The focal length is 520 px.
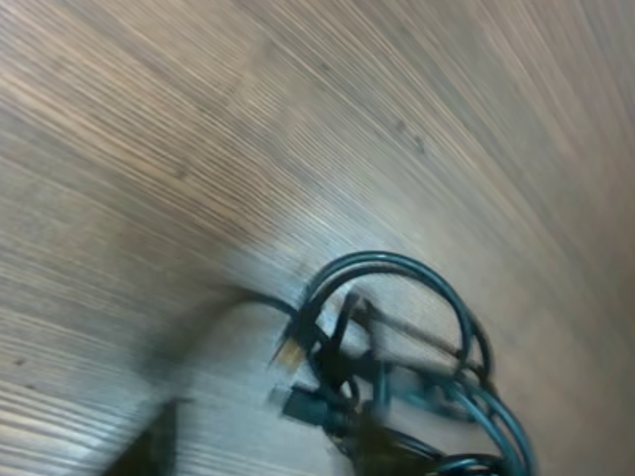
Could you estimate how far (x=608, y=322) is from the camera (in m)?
0.61

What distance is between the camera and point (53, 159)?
226 millimetres

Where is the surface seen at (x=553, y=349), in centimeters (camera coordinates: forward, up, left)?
(55.9, -11.7, -24.5)

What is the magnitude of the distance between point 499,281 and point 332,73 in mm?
258

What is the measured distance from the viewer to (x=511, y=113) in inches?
15.74

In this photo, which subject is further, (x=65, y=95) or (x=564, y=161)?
(x=564, y=161)

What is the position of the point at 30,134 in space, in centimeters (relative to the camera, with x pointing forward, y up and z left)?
(21.7, 4.6, 12.7)

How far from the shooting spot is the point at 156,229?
26.5 cm

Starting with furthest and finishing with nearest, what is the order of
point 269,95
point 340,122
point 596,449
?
point 596,449 > point 340,122 > point 269,95

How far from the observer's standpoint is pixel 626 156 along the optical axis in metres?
0.52

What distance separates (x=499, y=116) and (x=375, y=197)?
0.12 meters

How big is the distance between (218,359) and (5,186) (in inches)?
6.23

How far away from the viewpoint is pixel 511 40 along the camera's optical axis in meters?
0.38

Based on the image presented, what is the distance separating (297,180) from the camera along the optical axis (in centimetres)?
30.7

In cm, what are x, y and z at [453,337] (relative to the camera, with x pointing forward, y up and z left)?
(44.9, -8.4, -11.4)

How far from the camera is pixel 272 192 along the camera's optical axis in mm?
299

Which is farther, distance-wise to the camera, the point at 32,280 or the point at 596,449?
the point at 596,449

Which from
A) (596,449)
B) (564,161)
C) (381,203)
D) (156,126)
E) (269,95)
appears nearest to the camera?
(156,126)

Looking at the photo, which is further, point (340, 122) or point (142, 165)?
point (340, 122)

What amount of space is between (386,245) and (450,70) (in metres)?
0.12

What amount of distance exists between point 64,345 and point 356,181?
0.20 meters

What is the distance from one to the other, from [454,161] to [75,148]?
0.26 meters

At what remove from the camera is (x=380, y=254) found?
367 mm
